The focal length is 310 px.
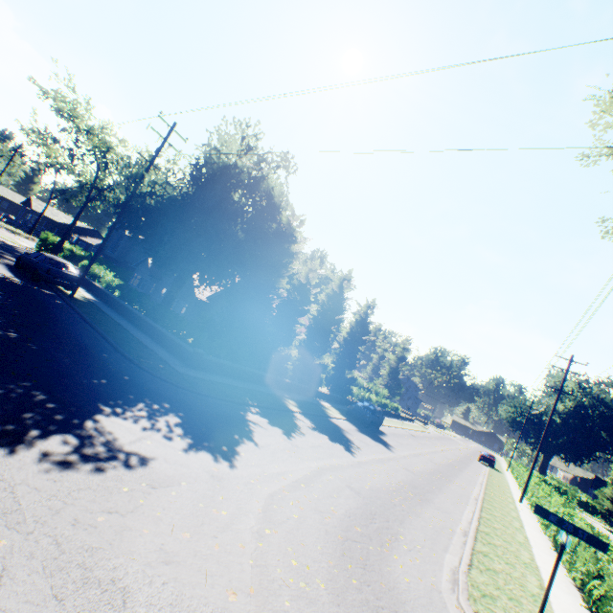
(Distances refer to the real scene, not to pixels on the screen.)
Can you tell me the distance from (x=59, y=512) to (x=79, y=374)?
518 cm

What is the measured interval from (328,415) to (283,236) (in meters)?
11.7

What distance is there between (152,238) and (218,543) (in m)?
19.6

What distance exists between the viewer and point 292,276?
25.8 meters

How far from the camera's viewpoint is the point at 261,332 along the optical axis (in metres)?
17.7

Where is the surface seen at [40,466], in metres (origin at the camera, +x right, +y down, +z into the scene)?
(-3.90, 2.35, 4.49)

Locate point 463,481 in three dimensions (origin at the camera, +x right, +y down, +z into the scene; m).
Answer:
(10.51, 11.74, 20.58)

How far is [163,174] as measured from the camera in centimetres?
1767

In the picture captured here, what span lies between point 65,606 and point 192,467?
11.3 feet

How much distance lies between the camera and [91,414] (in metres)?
6.53

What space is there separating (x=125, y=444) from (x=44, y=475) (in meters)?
1.71

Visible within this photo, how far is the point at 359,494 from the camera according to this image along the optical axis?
9.40 meters

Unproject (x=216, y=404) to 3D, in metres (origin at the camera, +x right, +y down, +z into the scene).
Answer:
(-3.29, 3.61, 11.26)

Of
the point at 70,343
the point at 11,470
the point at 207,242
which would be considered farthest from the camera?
the point at 207,242

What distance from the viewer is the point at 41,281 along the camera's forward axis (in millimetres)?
18516

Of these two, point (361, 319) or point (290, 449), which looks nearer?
point (290, 449)

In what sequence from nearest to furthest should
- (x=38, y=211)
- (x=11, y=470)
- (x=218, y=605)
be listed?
1. (x=218, y=605)
2. (x=11, y=470)
3. (x=38, y=211)

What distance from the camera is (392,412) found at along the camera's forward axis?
1686 inches

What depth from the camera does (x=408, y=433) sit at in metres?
33.8

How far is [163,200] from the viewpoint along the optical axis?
1744 cm

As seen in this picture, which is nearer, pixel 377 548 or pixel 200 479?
pixel 200 479

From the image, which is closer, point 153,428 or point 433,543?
point 153,428

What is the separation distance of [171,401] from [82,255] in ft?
120
